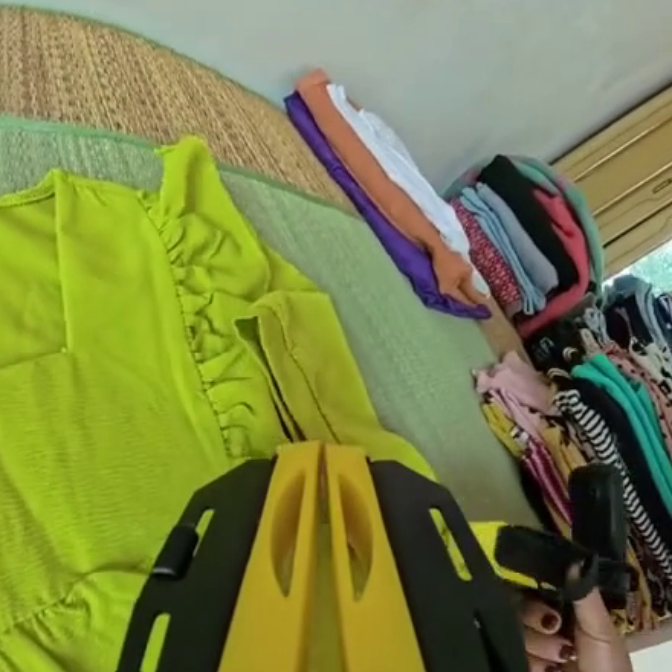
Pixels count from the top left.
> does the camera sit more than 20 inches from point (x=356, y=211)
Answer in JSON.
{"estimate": true}
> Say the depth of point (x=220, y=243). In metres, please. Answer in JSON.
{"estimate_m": 0.372}
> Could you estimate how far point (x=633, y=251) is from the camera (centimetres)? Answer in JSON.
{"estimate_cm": 170.9}
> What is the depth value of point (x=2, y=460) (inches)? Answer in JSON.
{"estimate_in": 6.4}
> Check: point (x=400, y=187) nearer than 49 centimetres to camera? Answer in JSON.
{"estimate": false}
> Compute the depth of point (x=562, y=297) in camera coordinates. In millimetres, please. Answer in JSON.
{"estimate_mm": 1429}
